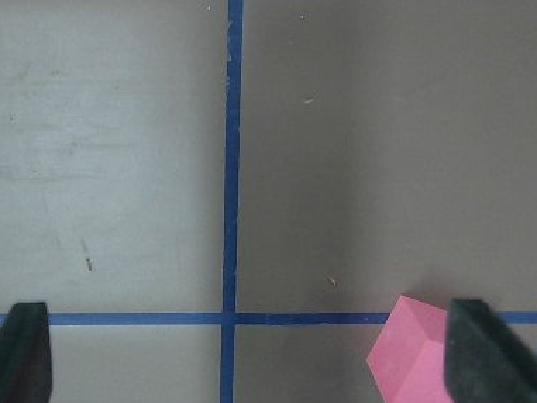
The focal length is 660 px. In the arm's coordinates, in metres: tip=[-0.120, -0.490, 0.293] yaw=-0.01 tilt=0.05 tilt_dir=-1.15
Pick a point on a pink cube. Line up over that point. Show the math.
Pink cube: at (405, 358)
Where the gripper would land: (216, 104)
Offset right in the picture ≈ 0.122 m
Offset up in the picture ≈ -0.167 m
Picture right, in the arm's axes = (cos(yaw), sin(yaw)) = (cos(-0.01), sin(-0.01)) = (1.000, -0.010)
Picture up, in the arm's axes = (-sin(yaw), cos(yaw)) = (0.010, 1.000)
Move = offset right × picture right + offset up × picture up = 0.122 × (1.000, -0.010) + (-0.167) × (0.010, 1.000) = (0.120, -0.168) m
Target = tip + move = (-0.120, -0.490) + (0.120, -0.168) = (0.000, -0.658) m
Length of the move = √(0.120² + (-0.168)²) = 0.206 m
Lined up before the move (within 0.02 m)? 0.206 ≥ 0.02, so no
